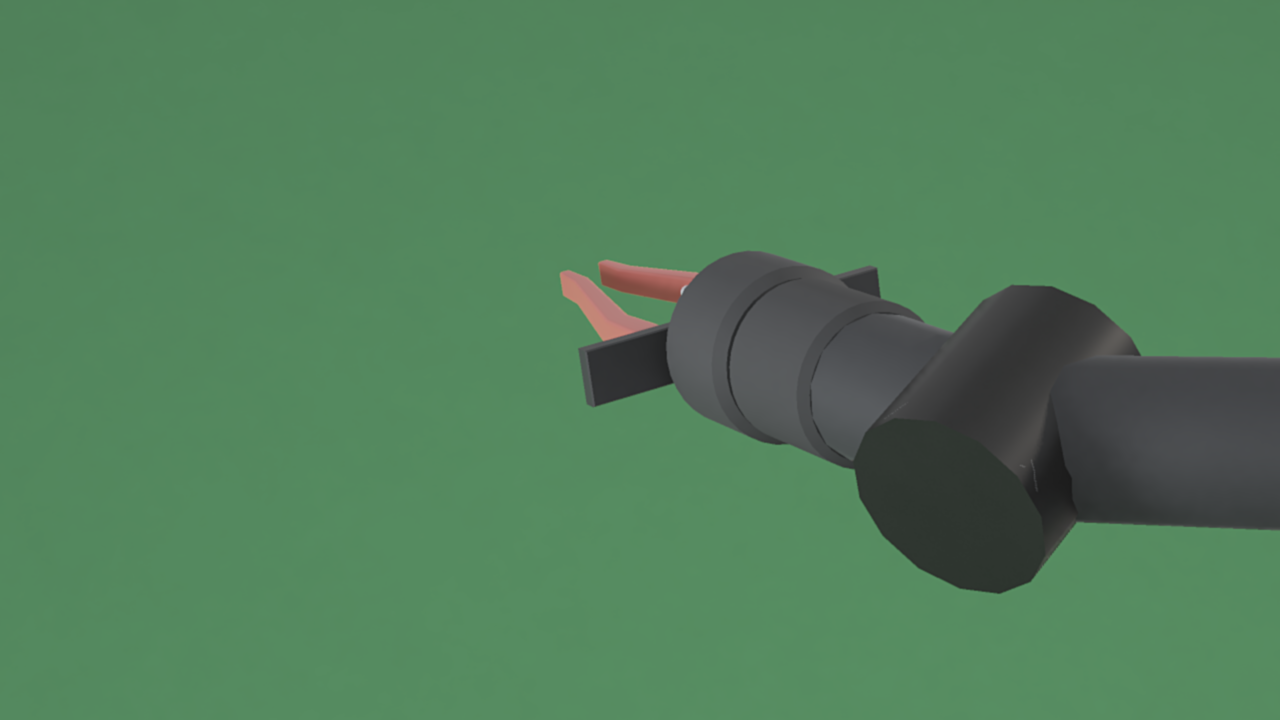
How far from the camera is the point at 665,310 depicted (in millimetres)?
2902

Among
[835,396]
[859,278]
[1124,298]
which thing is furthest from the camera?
[1124,298]

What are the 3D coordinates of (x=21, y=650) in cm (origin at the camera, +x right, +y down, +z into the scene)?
(-61.1, 28.7, 254.8)

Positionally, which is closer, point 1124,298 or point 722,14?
point 1124,298

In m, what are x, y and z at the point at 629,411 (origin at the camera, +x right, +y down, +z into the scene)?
(-0.011, 0.056, 2.785)

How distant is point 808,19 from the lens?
3.298m

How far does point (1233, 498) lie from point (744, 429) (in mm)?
197

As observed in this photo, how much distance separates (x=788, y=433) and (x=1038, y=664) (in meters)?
1.763

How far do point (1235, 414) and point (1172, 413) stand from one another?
0.017 meters

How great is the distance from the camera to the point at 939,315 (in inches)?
113.89

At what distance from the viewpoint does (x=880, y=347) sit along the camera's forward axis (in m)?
0.782

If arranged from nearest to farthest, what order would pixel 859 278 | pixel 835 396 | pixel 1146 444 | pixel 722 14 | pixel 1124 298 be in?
pixel 1146 444
pixel 835 396
pixel 859 278
pixel 1124 298
pixel 722 14

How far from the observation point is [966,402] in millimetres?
719

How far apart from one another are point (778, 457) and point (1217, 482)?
203.1 cm

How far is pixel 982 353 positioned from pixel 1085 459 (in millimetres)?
43

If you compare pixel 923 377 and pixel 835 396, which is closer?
pixel 923 377

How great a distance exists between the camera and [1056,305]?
29.45 inches

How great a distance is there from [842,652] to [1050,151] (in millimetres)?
833

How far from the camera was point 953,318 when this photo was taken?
2889 mm

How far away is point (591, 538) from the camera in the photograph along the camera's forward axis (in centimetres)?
265.2

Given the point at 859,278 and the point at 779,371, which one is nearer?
the point at 779,371

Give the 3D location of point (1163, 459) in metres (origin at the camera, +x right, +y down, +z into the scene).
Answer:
(0.144, 0.027, 0.709)

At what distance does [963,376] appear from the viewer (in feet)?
2.391
